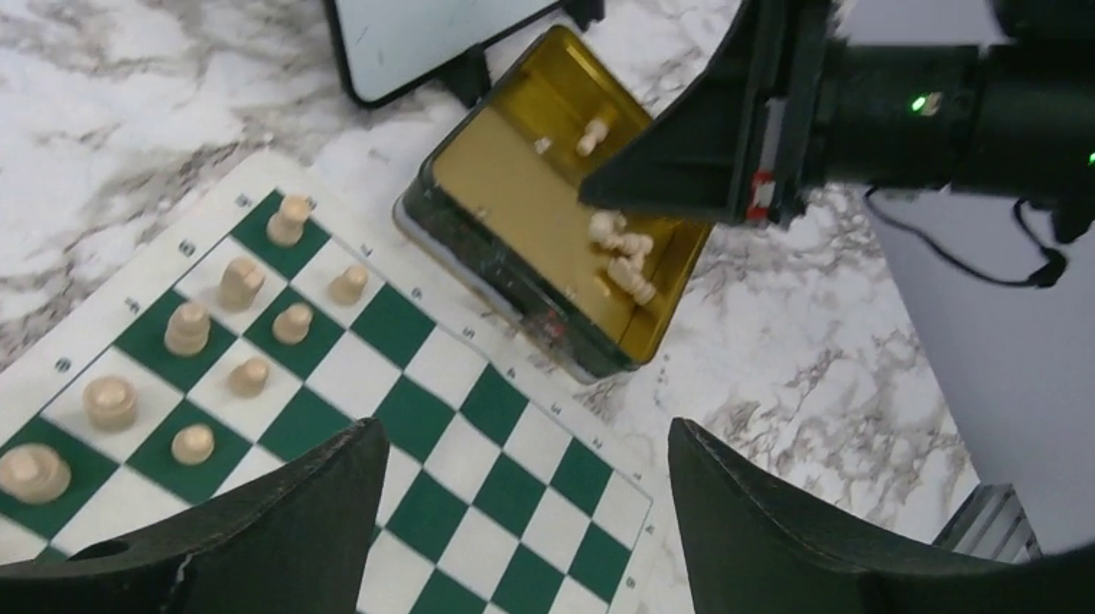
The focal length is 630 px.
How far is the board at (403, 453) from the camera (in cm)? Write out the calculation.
Actual size ≈ 33.9 cm
Opposite edges: (50, 332), (653, 540)
Size in the image = sqrt((653 - 50)^2 + (540 - 332)^2) = 638 px
Distance from the camera = focal length * actual size / size in the image = 630 * 33.9 / 638 = 33.5 cm
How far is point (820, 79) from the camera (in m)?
0.24
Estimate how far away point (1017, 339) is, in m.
0.64
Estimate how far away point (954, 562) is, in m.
0.06
